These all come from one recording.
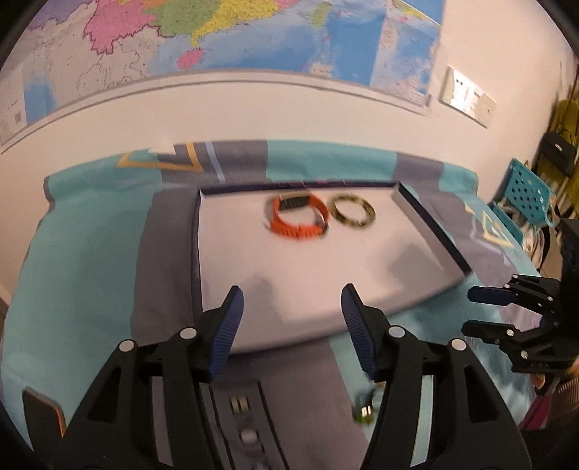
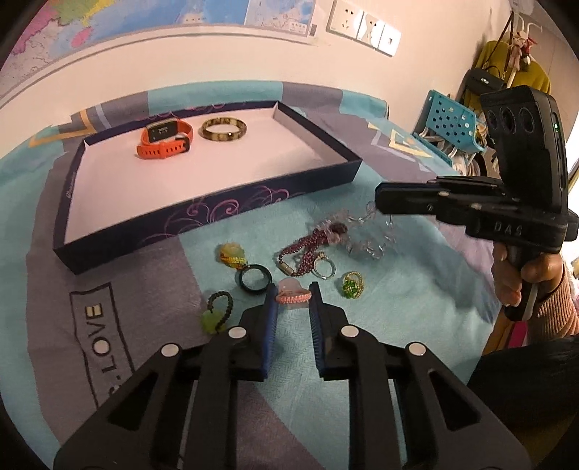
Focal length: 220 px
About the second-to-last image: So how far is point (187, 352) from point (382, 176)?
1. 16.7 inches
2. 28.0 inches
1. 16.7 inches
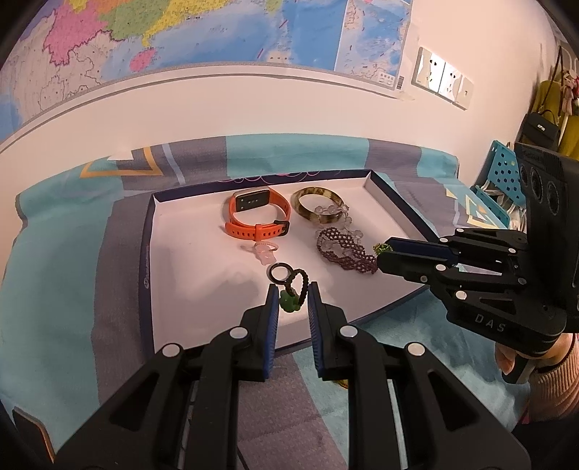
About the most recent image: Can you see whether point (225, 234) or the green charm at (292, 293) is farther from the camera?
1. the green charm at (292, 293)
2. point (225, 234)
2. point (225, 234)
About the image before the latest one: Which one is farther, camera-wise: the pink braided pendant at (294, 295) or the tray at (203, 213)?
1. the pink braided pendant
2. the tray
2. the tray
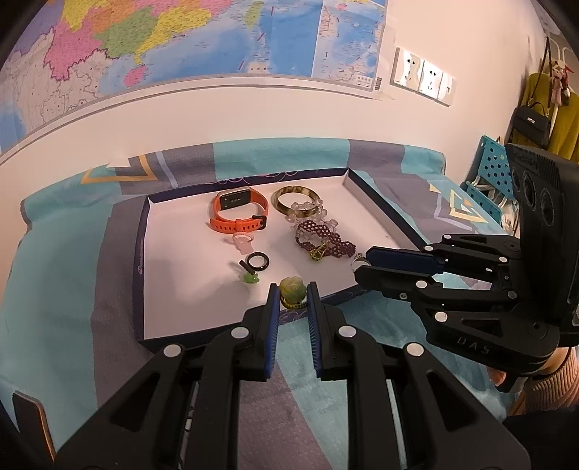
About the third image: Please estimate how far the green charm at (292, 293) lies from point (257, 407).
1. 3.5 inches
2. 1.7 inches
1. 3.5 inches
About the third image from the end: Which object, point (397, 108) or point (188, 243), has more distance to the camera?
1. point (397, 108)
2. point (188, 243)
1. point (397, 108)
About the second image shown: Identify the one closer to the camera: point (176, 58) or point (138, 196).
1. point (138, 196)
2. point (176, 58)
1. point (138, 196)
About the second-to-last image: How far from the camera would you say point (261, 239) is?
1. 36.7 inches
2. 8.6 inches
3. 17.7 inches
2. 8.6 inches
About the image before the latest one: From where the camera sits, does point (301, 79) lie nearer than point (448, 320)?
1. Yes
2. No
2. No
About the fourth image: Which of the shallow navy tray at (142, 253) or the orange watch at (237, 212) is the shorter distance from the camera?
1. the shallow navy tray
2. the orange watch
1. the shallow navy tray
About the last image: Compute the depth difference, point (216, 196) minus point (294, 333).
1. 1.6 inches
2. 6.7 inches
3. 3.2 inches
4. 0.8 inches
3. 3.2 inches
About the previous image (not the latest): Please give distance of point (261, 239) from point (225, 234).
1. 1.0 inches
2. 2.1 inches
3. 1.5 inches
3. 1.5 inches
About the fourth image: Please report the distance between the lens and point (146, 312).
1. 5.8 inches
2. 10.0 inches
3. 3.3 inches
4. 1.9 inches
1. 5.8 inches
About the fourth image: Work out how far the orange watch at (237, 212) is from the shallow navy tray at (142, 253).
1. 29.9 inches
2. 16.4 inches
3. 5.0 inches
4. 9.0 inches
3. 5.0 inches
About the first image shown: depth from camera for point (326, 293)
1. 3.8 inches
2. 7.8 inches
2. 7.8 inches
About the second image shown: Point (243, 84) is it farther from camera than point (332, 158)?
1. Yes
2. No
1. Yes
